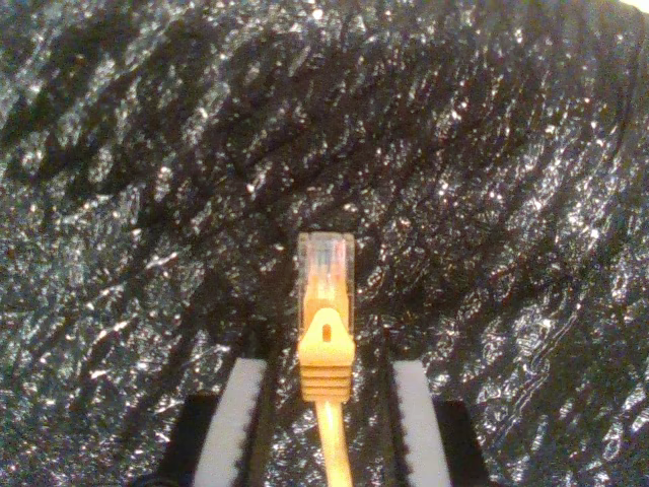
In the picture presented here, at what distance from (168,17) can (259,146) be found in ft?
0.095

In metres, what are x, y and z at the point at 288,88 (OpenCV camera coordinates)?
(-0.009, -0.030, 0.122)

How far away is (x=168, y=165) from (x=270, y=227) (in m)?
0.025

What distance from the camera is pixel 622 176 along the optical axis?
0.139 m

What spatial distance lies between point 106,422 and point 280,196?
0.075m

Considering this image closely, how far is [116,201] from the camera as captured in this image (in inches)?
4.99

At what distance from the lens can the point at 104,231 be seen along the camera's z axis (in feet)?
0.426

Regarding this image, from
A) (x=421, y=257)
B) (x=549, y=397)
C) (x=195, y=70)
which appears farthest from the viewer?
(x=549, y=397)

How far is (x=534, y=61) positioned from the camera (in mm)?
127

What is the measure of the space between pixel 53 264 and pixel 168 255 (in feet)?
0.078

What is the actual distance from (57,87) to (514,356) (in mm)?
122

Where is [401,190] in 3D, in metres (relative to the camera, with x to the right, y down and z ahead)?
(0.015, -0.011, 0.134)

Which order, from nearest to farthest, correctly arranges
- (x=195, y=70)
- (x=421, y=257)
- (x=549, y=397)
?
(x=195, y=70) → (x=421, y=257) → (x=549, y=397)

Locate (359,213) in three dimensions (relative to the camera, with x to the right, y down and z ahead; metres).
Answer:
(0.006, -0.006, 0.135)

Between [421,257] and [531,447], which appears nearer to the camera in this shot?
[421,257]

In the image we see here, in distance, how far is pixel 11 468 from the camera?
15.8 cm

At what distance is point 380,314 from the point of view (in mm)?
148

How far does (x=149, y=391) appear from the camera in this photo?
0.152m

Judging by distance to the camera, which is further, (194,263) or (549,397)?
(549,397)

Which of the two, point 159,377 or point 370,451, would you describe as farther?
point 370,451

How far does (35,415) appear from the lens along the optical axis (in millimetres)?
151

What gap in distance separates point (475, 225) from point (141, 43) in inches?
3.12

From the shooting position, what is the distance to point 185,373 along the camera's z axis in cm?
15.1
